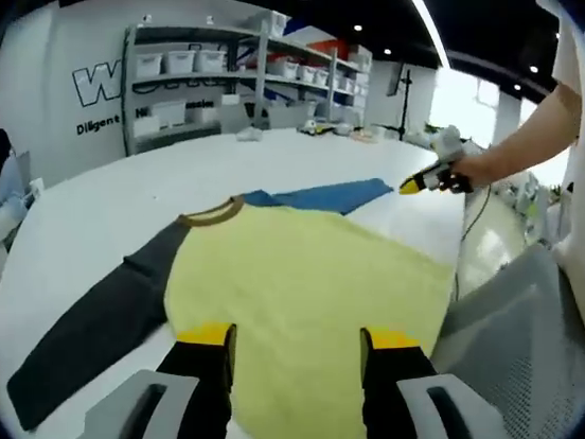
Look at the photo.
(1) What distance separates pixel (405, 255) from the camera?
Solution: 34.8 cm or so.
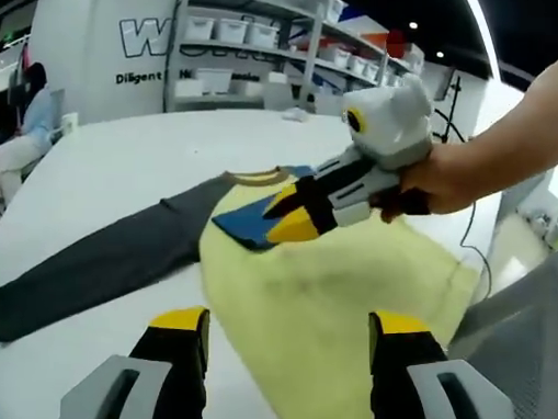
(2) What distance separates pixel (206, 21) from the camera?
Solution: 152.7 cm or so.
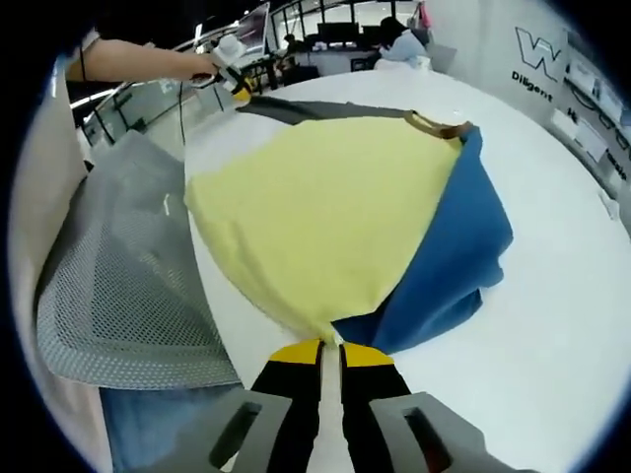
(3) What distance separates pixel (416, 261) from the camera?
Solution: 16.3 cm or so.
